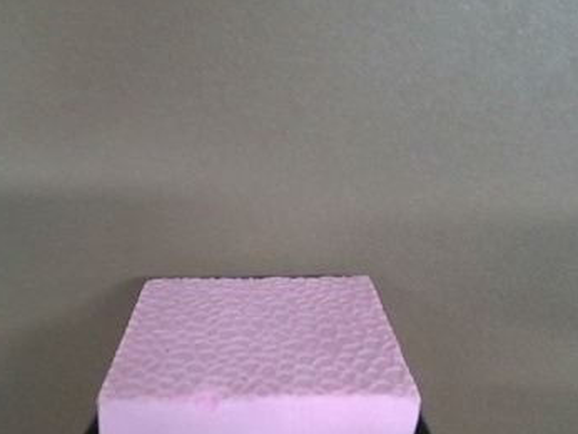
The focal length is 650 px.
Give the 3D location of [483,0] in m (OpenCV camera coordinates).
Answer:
(0.053, -0.059, 0.171)

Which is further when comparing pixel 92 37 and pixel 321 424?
pixel 92 37

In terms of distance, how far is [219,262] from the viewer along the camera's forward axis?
7.16 inches

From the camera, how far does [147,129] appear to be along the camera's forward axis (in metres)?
0.17

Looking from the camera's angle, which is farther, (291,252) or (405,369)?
(291,252)

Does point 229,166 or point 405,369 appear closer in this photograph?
point 405,369

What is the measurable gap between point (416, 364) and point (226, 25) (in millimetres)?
109

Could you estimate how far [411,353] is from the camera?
18.8cm

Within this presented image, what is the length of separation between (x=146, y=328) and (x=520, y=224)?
106mm

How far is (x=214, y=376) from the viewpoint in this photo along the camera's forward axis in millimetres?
128

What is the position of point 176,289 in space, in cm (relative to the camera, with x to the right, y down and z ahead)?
(-2.9, 1.9, 16.9)

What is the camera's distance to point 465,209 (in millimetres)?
181

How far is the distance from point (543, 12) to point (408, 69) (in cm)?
4.1

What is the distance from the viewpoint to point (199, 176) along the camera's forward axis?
177mm

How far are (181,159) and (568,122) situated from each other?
0.11 metres

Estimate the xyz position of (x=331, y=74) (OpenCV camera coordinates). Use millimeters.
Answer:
(12, -39, 174)

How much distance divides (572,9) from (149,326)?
0.456ft

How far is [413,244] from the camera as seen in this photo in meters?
0.18

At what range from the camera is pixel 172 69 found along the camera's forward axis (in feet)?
0.57

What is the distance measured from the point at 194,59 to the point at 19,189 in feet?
0.20

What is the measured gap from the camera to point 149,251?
181 millimetres
